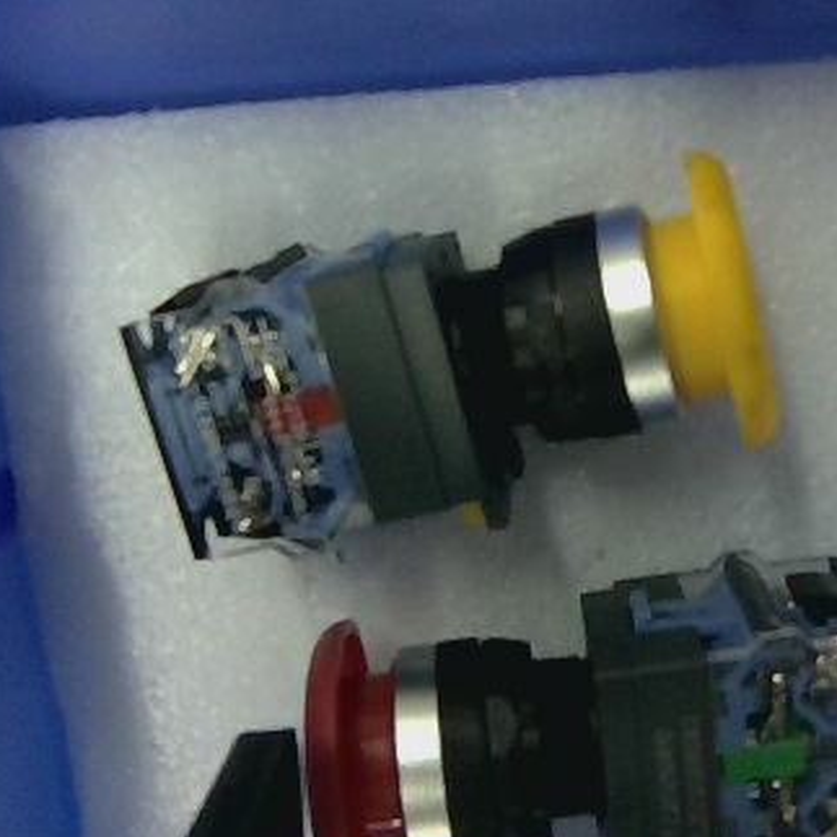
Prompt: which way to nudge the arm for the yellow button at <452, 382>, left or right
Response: Left

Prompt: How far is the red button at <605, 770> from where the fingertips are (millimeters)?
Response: 4 millimeters

